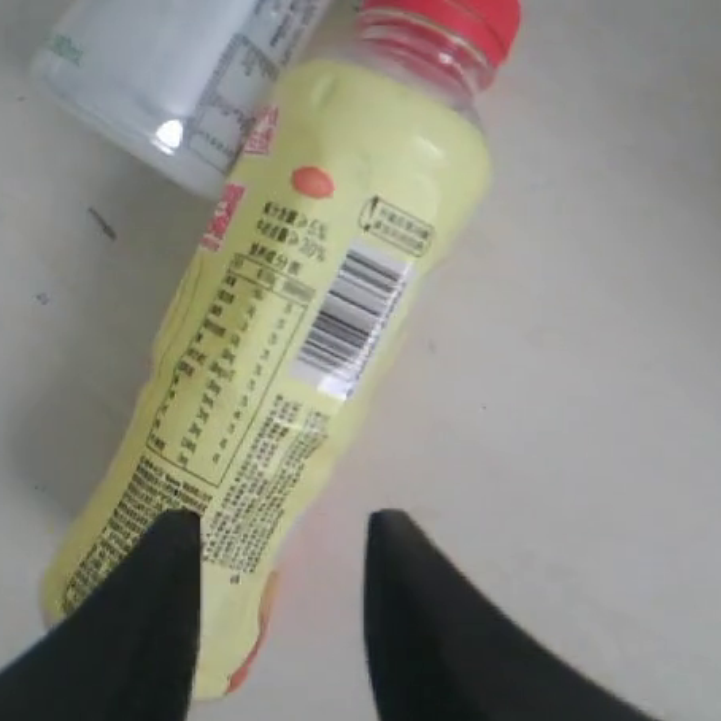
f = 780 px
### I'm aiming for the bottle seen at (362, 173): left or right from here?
Right

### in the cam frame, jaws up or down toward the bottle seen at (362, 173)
Up

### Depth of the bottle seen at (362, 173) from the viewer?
0.19 m

